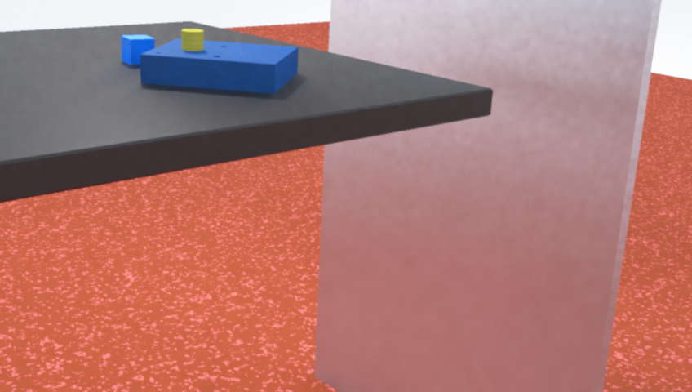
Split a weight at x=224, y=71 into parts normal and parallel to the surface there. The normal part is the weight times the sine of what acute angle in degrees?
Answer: 0
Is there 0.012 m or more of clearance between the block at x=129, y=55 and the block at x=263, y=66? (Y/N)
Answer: Y
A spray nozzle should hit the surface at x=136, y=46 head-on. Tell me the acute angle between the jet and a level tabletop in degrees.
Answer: 0
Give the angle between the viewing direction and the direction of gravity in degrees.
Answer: 72
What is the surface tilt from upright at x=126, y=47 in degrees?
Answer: 0
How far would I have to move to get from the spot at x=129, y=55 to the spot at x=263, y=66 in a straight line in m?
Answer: 0.197
